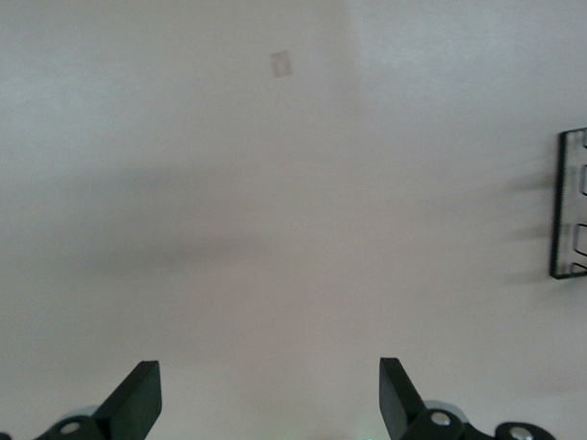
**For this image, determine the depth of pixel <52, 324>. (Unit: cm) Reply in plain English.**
Pixel <52, 324> sits about 57.5 centimeters away.

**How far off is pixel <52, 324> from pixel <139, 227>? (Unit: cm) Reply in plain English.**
22.3 centimeters or so.

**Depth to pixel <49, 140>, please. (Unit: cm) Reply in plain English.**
Roughly 49.3 centimeters.

